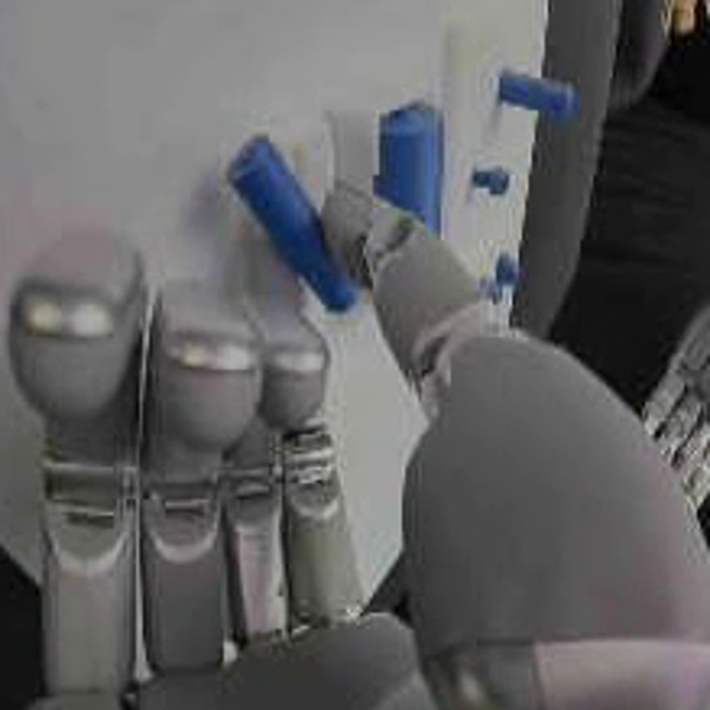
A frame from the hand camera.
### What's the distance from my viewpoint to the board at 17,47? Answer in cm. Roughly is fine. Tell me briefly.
Approximately 7 centimetres.

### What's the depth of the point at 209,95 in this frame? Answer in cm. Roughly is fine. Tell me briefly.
Roughly 11 centimetres from the viewpoint.

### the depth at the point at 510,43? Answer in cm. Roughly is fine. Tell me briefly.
Estimated at 24 centimetres.

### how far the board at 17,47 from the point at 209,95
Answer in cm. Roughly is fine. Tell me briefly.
It's about 5 centimetres.

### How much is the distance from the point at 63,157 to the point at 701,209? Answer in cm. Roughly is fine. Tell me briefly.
I'd say 210 centimetres.

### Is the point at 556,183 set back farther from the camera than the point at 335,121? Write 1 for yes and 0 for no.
1

